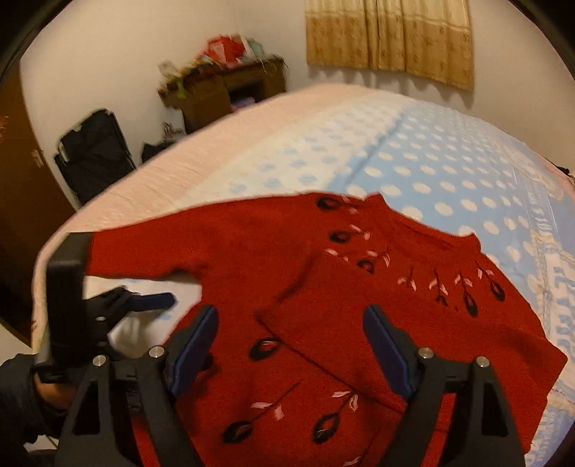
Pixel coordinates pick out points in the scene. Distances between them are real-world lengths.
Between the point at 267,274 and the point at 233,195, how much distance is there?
0.17 metres

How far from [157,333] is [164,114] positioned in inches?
86.74

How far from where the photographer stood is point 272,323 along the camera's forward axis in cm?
18.2

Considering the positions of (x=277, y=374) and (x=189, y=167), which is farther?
(x=189, y=167)

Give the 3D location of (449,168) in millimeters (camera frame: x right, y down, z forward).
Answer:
(302, -152, 320)

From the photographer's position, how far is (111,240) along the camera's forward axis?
291mm

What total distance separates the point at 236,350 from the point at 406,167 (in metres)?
0.37

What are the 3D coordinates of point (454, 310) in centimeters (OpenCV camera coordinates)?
(16.1, 6.0, 16.7)

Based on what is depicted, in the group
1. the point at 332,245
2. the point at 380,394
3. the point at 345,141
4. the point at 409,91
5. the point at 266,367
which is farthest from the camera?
the point at 409,91

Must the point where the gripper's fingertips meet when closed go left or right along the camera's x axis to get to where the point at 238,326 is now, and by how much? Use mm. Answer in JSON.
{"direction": "left", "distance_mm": 46}

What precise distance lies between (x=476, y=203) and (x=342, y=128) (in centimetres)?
34.4

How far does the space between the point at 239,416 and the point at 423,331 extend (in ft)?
0.54

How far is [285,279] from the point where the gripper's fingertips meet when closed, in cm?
8.1

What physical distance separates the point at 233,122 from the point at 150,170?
0.981ft

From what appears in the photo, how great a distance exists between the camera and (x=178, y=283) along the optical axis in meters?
0.23

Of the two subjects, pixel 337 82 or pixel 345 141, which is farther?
pixel 337 82

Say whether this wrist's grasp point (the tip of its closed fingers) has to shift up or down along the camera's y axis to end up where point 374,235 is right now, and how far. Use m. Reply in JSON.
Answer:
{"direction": "up", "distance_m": 0.052}

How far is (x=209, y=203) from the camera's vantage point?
1.050 feet

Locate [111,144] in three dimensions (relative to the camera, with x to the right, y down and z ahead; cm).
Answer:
(-137.7, -80.8, 117.2)

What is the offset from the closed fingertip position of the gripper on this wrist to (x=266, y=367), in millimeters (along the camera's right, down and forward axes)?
(-19, 57, 29)

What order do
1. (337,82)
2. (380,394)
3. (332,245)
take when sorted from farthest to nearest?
(337,82)
(332,245)
(380,394)

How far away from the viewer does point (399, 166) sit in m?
0.34

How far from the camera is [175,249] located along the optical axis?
256 millimetres

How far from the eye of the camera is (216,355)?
16.8 centimetres

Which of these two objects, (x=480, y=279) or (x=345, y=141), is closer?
(x=480, y=279)

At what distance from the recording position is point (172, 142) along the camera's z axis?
1591 millimetres

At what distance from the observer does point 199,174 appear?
394mm
